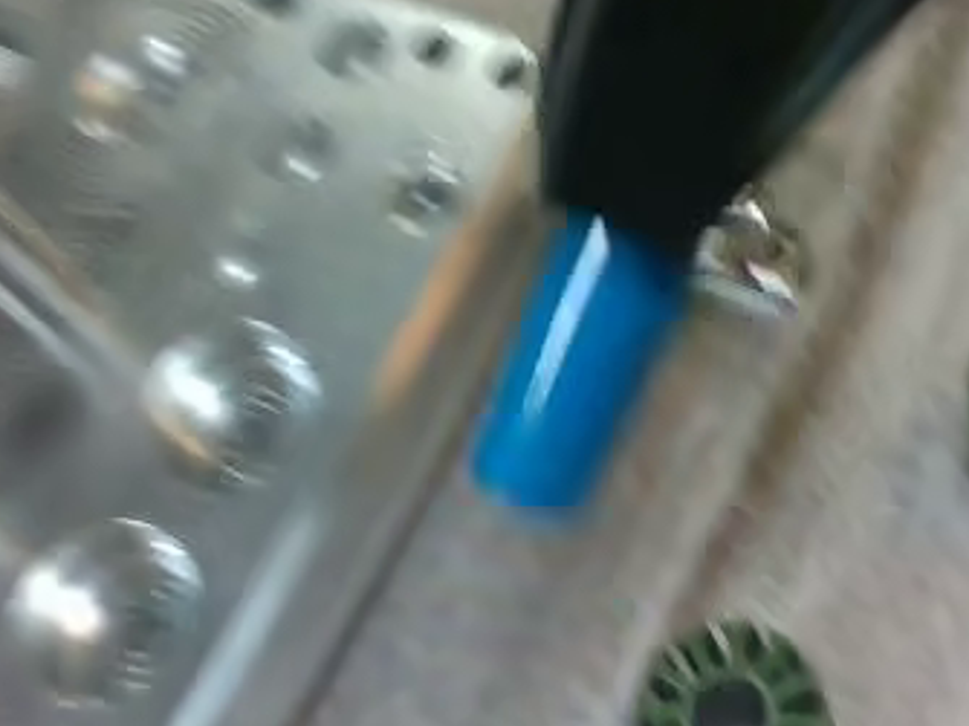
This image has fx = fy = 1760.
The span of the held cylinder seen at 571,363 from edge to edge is 15 mm.
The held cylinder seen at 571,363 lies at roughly 198 mm from the camera.
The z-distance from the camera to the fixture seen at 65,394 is 390 mm.
